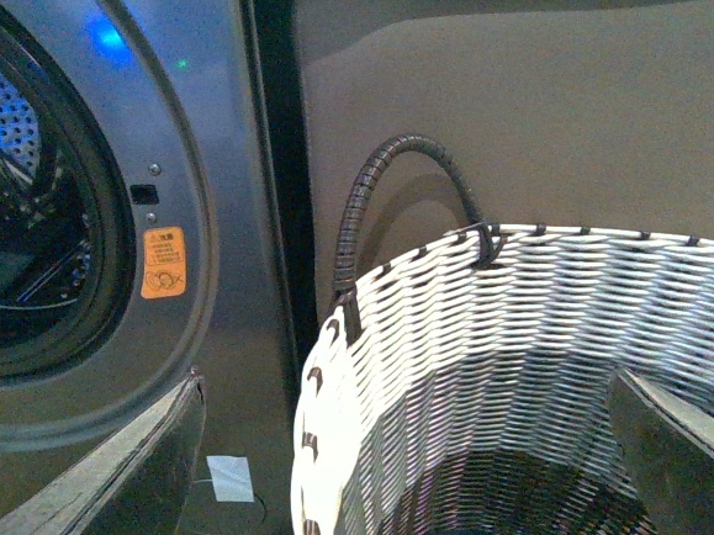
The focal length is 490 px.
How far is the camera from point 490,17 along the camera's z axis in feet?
1.00

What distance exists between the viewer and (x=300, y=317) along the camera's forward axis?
1.359 feet

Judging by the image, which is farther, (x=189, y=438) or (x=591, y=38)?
(x=591, y=38)

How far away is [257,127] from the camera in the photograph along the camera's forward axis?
0.32m

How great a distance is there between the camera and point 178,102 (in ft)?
1.03

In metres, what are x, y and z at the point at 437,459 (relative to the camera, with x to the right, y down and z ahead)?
(0.075, 0.180, 0.459)

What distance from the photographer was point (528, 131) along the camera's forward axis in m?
0.34

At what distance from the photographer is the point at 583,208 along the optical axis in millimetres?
364

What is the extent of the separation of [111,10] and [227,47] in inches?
2.74

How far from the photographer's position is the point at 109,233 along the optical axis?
0.37 m

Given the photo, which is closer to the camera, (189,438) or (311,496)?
(189,438)

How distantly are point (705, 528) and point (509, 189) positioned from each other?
307 mm

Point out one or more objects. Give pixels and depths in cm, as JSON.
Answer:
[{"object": "white woven basket", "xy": [512, 328], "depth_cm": 40.9}]

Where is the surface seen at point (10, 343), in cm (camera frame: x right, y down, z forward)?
(-32.0, 7.0, 44.6)

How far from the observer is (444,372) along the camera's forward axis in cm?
40.7

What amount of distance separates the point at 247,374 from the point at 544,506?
1.090ft

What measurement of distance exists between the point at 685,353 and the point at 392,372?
243 mm

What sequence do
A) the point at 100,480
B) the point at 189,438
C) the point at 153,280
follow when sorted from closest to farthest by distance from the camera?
the point at 100,480 < the point at 189,438 < the point at 153,280
